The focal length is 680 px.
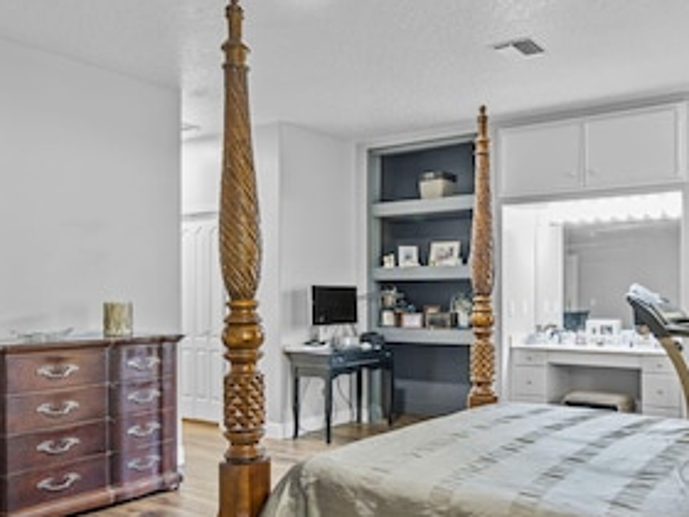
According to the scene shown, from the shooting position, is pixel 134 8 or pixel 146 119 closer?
pixel 134 8

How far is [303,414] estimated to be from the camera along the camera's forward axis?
6.04 meters

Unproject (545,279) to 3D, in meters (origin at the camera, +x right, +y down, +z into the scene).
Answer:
(1.71, 0.18, 5.57)

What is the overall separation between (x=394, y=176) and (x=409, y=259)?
87 centimetres

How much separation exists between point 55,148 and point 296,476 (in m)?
3.00

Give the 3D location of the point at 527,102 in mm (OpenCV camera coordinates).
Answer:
(1395, -1158, 5025)

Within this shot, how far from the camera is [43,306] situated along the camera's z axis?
4332 millimetres

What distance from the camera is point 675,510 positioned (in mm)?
1601

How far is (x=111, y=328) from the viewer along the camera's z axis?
4.34m

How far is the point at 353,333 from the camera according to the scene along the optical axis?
6.39 meters

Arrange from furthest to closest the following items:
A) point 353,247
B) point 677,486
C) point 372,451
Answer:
point 353,247
point 372,451
point 677,486

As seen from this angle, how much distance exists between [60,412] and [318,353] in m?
2.08

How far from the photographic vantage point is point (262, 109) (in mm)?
5510

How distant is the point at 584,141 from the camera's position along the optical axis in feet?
16.3

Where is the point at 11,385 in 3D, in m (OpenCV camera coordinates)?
(-1.63, 0.65, 3.72)

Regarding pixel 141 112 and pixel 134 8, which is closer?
pixel 134 8

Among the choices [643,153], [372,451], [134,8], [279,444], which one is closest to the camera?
[372,451]

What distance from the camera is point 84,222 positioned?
454 cm

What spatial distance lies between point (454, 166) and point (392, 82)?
1737mm

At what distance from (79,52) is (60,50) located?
0.10 metres

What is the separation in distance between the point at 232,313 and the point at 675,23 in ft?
9.09

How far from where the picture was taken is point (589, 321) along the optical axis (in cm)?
525

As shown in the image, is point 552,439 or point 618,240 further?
point 618,240
